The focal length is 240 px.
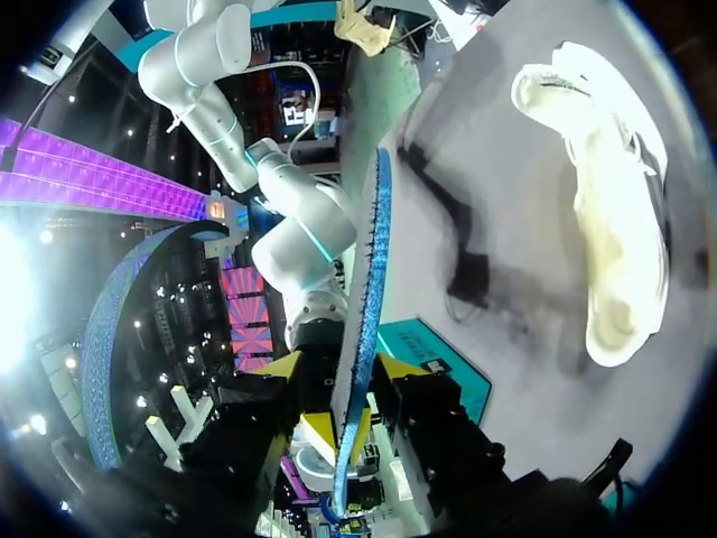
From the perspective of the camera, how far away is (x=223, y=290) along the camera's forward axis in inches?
237.77

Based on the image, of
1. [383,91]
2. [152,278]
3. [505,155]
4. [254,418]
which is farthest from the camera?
[152,278]

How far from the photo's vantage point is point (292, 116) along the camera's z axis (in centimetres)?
478.3

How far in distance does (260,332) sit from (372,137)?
5.629 meters

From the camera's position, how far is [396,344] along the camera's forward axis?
554 mm

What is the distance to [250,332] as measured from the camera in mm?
6156

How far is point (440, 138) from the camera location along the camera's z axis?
1.398 feet

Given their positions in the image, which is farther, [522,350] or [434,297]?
[434,297]

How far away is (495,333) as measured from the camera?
346mm

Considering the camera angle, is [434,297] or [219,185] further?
[219,185]

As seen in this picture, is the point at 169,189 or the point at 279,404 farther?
the point at 169,189

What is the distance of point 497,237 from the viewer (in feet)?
1.068

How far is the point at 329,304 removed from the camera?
30.2 cm

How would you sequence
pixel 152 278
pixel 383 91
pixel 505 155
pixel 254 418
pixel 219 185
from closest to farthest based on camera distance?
pixel 254 418 → pixel 505 155 → pixel 383 91 → pixel 152 278 → pixel 219 185

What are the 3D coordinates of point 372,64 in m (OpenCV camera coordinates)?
(0.307, -2.855, 2.399)

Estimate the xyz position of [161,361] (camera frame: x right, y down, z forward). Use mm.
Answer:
(-4208, 2075, 3740)

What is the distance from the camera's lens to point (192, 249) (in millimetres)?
5186

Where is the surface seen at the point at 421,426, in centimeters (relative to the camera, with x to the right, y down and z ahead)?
(2.4, 5.2, 6.3)

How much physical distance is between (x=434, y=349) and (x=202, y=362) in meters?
6.648

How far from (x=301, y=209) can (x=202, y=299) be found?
6.567 m

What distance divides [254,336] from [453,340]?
6652mm

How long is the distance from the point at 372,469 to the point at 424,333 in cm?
700.1

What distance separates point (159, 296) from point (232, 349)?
295.9 cm
